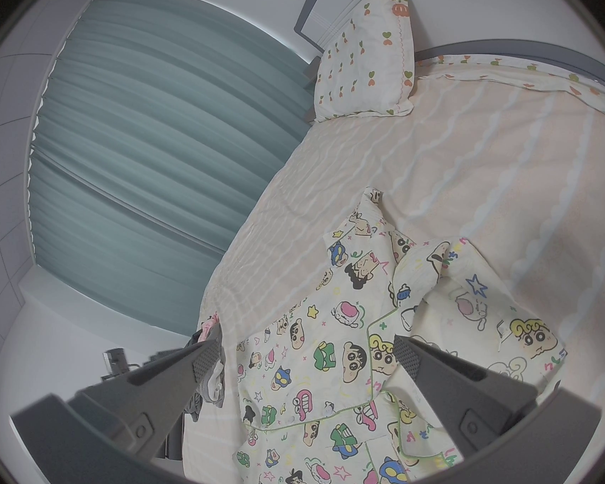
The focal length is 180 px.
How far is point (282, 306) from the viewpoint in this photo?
1.371ft

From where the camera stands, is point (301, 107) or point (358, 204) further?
point (301, 107)

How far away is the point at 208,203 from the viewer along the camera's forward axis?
1405 millimetres

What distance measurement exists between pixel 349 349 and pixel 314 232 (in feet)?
0.957

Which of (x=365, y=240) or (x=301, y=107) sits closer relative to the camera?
(x=365, y=240)

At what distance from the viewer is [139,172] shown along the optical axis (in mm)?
1103

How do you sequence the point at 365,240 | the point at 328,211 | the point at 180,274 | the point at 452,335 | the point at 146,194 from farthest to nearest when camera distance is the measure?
the point at 180,274
the point at 146,194
the point at 328,211
the point at 365,240
the point at 452,335

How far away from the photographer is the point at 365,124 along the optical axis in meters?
0.492

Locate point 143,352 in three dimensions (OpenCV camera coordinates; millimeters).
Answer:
(-1924, 1314, 1534)

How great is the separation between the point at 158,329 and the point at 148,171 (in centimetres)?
204.2

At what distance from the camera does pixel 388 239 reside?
231 mm

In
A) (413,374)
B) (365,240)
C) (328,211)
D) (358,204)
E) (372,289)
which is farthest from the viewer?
(328,211)

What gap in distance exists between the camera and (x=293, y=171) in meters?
0.864

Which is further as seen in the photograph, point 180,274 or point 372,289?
point 180,274

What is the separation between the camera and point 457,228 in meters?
0.185

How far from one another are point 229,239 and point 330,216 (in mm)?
1397

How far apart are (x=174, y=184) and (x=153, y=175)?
0.199 metres

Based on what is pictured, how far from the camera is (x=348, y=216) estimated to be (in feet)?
1.232

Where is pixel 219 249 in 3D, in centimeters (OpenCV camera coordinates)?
(-77.9, 6.6, 163.7)

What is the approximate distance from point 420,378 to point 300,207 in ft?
1.846

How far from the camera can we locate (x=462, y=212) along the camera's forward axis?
0.614 feet

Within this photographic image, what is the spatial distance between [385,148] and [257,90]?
1234 millimetres

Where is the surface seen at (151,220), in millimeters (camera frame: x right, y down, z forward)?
(-1304, -204, 1303)
